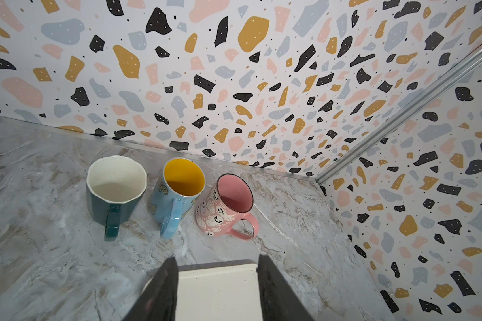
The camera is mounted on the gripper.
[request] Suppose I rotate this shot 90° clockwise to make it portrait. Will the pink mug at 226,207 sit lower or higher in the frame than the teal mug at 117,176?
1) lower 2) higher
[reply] 1
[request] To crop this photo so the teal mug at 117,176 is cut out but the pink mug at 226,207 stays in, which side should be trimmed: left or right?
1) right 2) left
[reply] 2
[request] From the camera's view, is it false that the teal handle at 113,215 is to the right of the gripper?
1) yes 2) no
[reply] 1
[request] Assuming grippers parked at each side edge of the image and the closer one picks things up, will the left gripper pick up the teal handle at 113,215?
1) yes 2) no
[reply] 1
